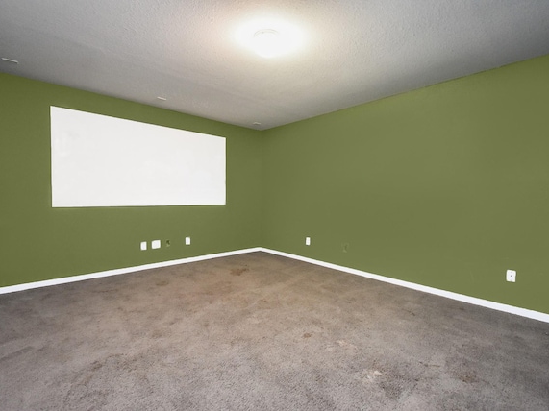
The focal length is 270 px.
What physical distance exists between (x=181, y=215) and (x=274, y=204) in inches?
71.1

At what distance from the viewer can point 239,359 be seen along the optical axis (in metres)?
1.90

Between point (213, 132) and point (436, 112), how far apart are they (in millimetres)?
3464

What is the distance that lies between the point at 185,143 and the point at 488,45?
4.02 m

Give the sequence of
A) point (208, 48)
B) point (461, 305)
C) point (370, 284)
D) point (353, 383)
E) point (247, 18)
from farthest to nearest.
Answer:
point (370, 284) → point (461, 305) → point (208, 48) → point (247, 18) → point (353, 383)

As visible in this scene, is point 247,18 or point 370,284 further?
point 370,284

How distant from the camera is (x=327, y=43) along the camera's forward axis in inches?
94.1

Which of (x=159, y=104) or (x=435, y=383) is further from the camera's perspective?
(x=159, y=104)

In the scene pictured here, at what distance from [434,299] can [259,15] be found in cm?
332

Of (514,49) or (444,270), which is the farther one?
(444,270)

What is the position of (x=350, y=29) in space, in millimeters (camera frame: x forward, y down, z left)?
(2190, -1410, -606)

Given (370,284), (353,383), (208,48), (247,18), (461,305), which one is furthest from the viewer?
(370,284)

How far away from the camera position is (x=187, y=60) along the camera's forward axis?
267 centimetres

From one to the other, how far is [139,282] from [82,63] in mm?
2597

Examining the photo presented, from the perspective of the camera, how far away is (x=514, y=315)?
8.86ft

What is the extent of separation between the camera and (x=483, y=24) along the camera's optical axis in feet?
6.96

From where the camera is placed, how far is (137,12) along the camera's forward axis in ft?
6.49

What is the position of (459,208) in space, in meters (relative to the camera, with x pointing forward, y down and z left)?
(3.11, 0.04, -2.08)

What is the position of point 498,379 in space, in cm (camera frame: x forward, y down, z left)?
(174, 110, -141)

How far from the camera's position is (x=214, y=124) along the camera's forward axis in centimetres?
495

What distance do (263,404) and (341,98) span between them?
3.58m

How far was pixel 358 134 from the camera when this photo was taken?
407 cm

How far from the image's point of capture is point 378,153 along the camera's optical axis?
3847 millimetres
